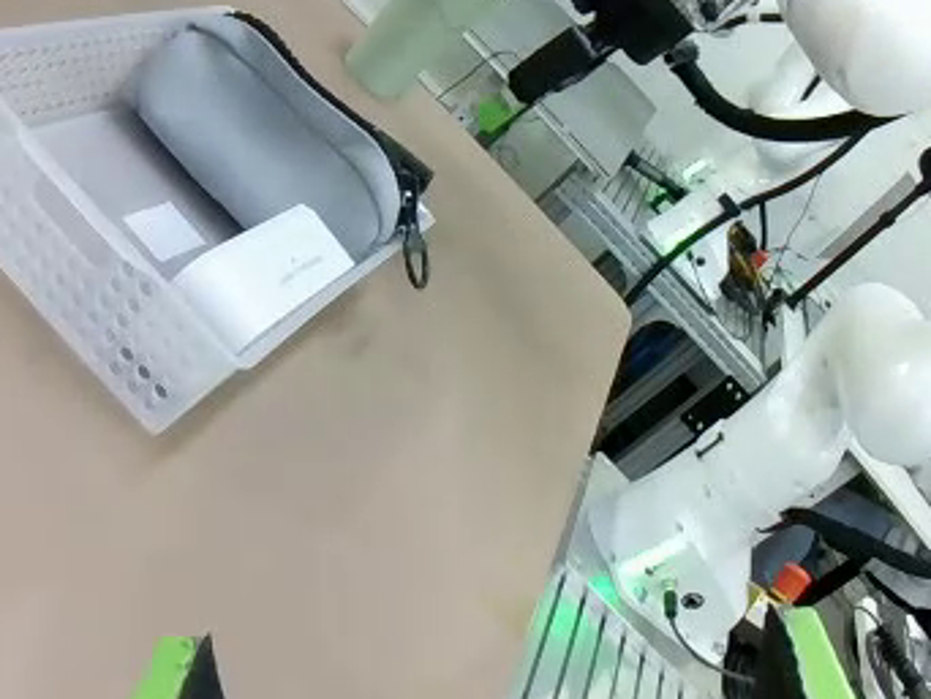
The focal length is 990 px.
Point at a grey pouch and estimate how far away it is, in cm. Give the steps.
Position in the image: (270, 142)
Edges: (241, 221), (343, 104)
Size in the image = sqrt((343 - 241)^2 + (221 - 104)^2) = 155 px
True size ≈ 9.9 cm
Distance = focal length * true size / size in the image = 990 * 9.9 / 155 = 63.2 cm
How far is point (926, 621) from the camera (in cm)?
121.6
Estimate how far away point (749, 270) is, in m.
2.067
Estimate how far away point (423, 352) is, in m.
0.708
